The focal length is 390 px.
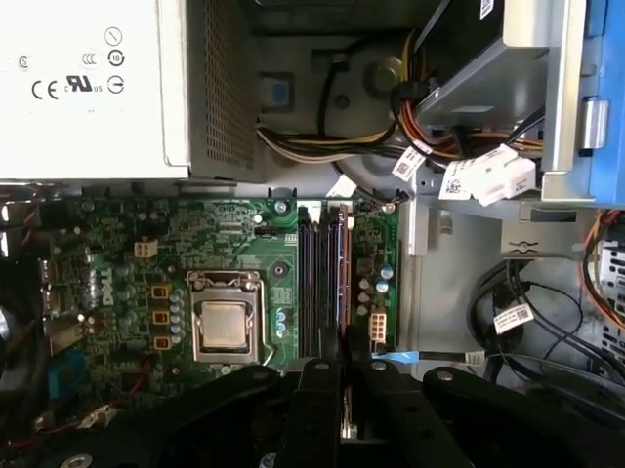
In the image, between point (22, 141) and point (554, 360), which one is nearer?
point (22, 141)

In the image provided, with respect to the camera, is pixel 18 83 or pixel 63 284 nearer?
pixel 18 83

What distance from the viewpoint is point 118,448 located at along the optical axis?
0.254 feet

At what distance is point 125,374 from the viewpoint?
0.277m

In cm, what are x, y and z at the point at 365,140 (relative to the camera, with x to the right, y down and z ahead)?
(3.5, -6.5, 25.7)

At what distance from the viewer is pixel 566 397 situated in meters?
0.260

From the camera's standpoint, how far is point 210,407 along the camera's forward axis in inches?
3.72

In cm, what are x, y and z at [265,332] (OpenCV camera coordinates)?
(-3.4, 6.6, 27.0)

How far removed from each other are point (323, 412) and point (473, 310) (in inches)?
8.64

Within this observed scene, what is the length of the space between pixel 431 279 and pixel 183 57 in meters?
0.226

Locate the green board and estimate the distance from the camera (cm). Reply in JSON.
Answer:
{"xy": [147, 244], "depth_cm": 25.9}

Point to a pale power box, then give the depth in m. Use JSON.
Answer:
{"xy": [94, 88], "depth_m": 0.114}

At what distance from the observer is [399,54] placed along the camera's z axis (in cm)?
25.6

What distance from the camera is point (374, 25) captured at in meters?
0.237

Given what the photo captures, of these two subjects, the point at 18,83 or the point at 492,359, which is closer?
the point at 18,83

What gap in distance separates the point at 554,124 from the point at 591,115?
0.011 meters

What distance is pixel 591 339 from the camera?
277 millimetres

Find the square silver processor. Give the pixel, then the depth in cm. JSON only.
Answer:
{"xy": [222, 326], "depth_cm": 26.6}

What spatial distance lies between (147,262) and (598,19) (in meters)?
0.263

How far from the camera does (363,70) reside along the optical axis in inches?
10.16
